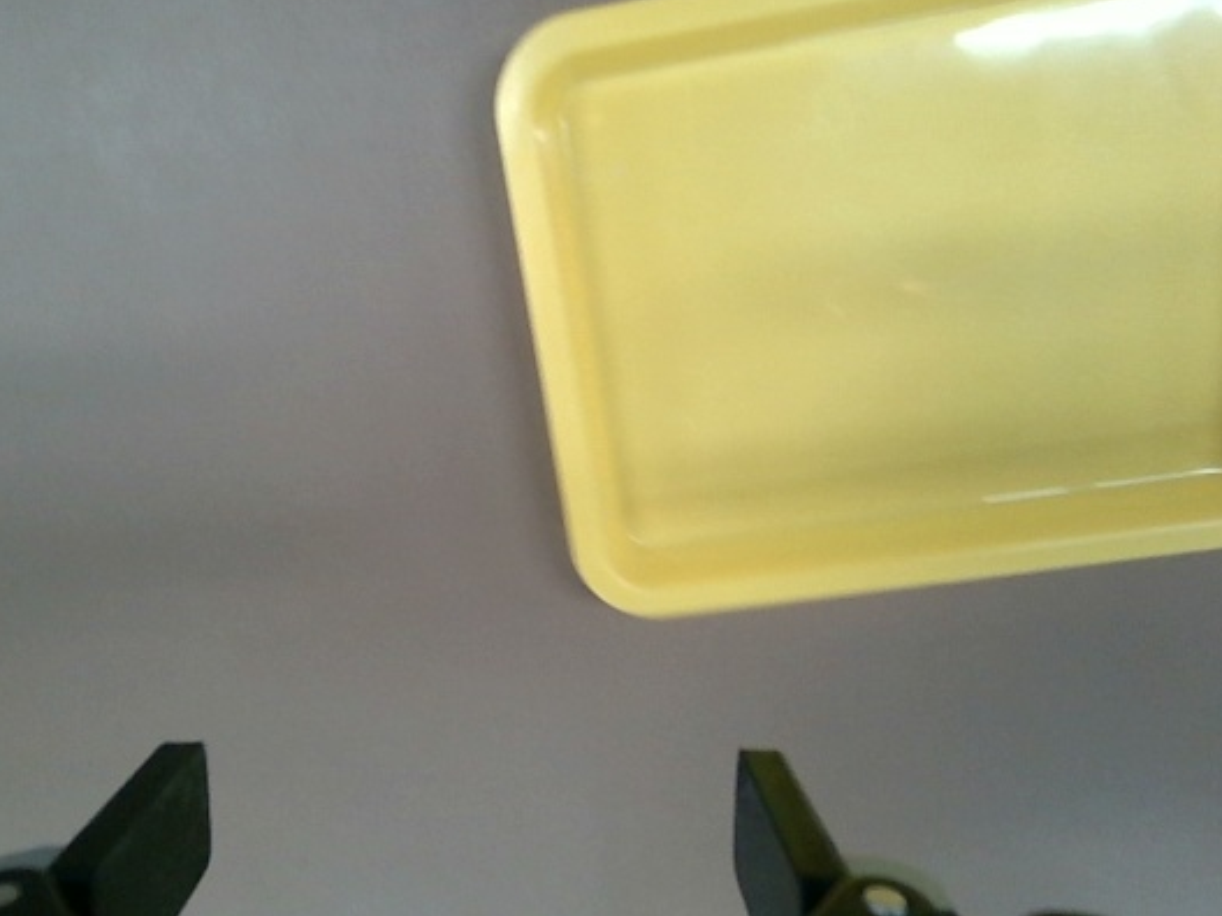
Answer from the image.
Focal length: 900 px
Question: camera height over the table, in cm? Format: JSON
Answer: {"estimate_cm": 40.9}

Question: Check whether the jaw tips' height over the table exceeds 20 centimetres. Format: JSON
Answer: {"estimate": true}

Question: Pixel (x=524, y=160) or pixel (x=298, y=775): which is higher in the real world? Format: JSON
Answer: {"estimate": "pixel (x=524, y=160)"}

